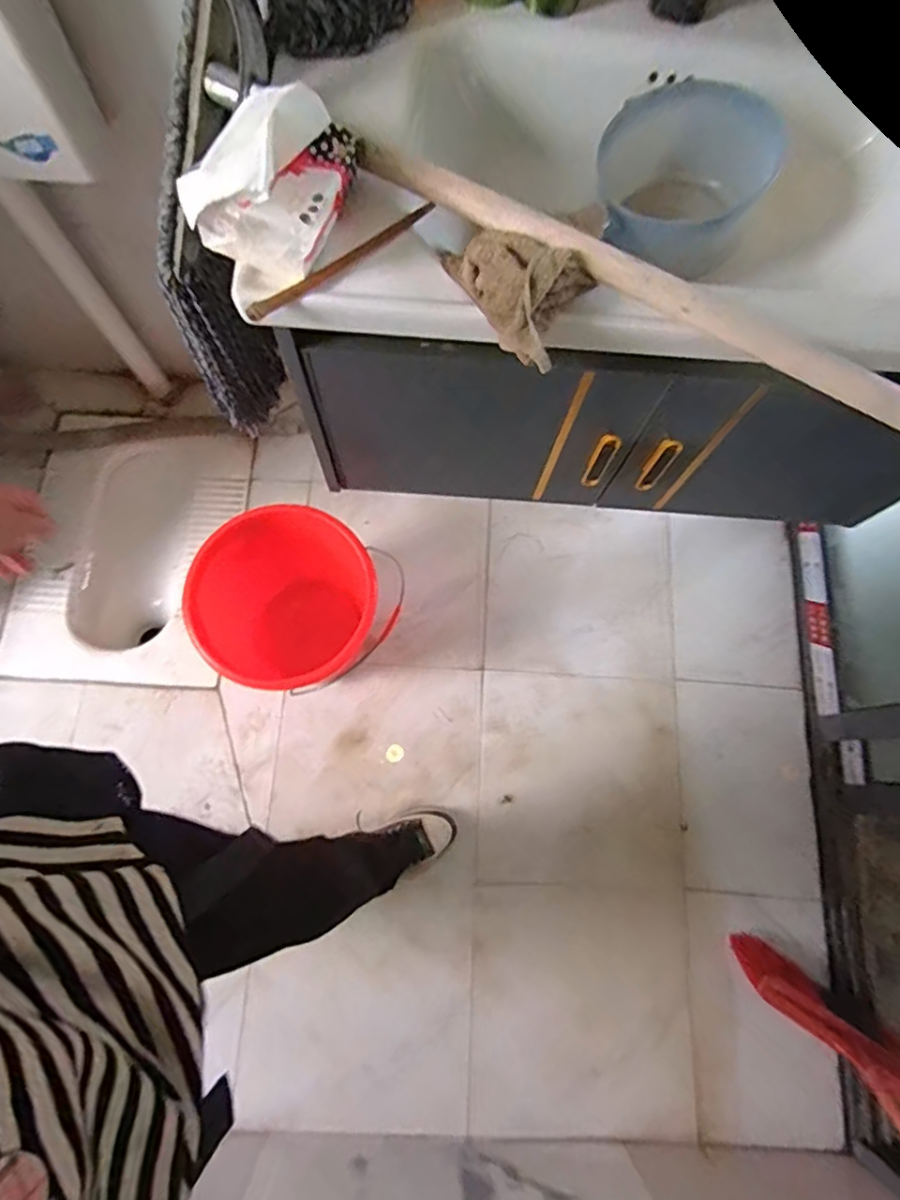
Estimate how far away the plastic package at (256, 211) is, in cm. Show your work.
Edge pixels: (355, 144), (233, 295)
True size: about 15.4 cm
Size in pixels = sqrt((355 - 233)^2 + (295 - 144)^2) = 194 px
Focal length: about 590 px
Distance = focal length * true size / size in pixels = 590 * 15.4 / 194 = 46.8 cm
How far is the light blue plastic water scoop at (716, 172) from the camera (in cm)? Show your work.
Edge pixels: (690, 77), (690, 279)
True size: about 21.2 cm
Size in pixels = 279 - 77 = 202 px
Distance = focal length * true size / size in pixels = 590 * 21.2 / 202 = 61.9 cm
